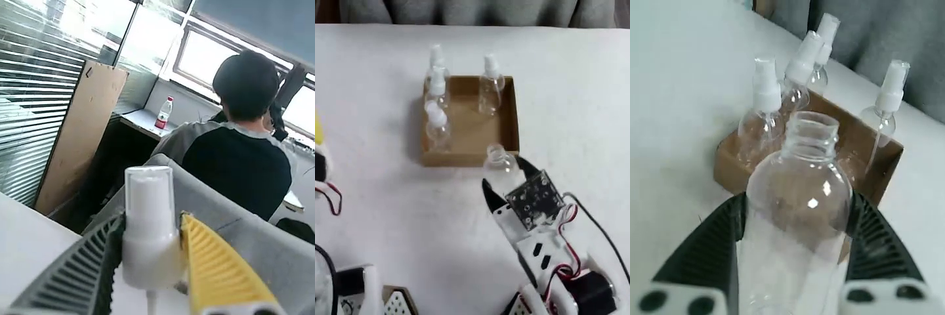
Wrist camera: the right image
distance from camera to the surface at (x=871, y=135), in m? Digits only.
0.301

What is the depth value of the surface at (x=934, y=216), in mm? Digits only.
334

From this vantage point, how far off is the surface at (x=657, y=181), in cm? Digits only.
29.7

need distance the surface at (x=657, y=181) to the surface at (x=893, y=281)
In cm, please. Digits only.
26.9

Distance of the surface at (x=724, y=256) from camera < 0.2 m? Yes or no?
Yes.

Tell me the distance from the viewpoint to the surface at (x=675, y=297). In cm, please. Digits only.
7.3

